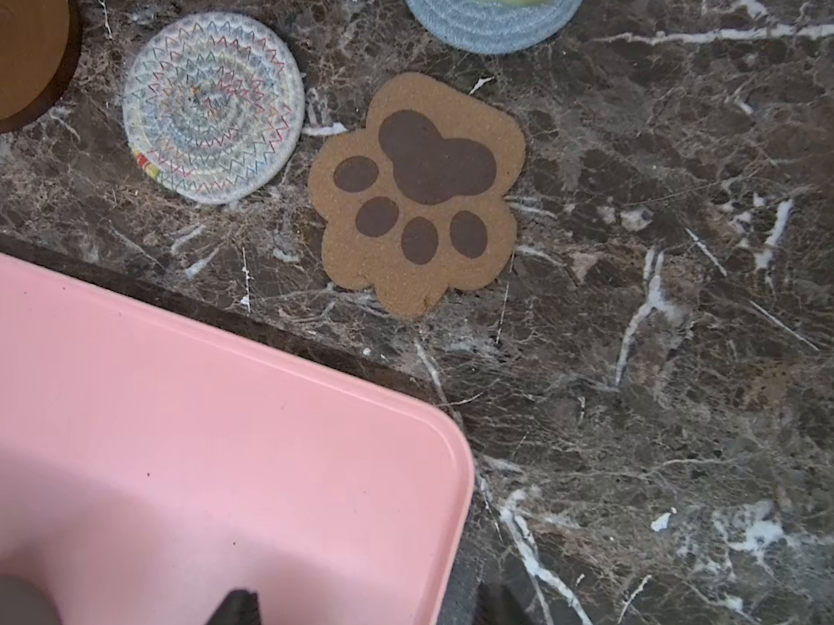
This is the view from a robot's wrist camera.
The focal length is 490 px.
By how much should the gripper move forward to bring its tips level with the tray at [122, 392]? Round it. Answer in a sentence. Moving straight along its axis, the tool tip reaches the level of the tray at [122, 392] after 17 centimeters.
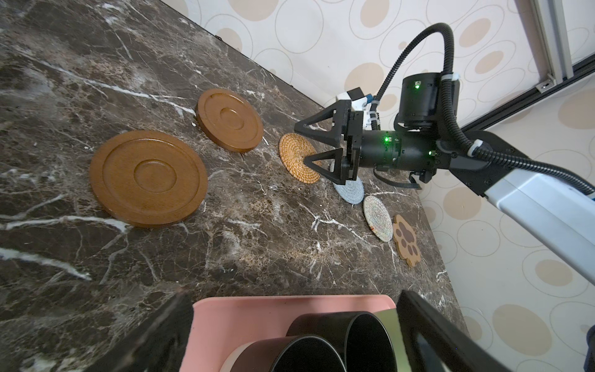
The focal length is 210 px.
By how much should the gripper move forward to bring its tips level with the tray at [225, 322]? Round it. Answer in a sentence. Moving straight along its axis, the tool tip reaches the level of the tray at [225, 322] after 8 centimeters.
